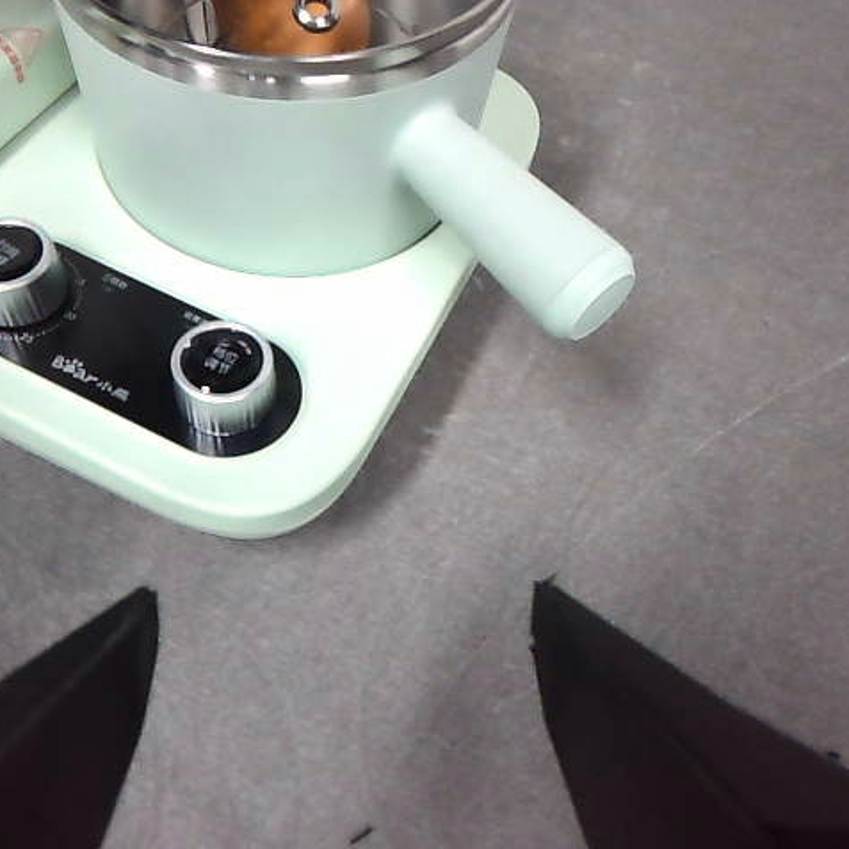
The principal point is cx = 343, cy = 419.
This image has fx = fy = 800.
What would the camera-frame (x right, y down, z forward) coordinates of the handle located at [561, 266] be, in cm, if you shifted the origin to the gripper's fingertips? (6.1, -7.3, 10.5)
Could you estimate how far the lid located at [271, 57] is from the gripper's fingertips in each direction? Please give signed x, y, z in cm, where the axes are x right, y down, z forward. (-2.2, -13.3, 10.6)
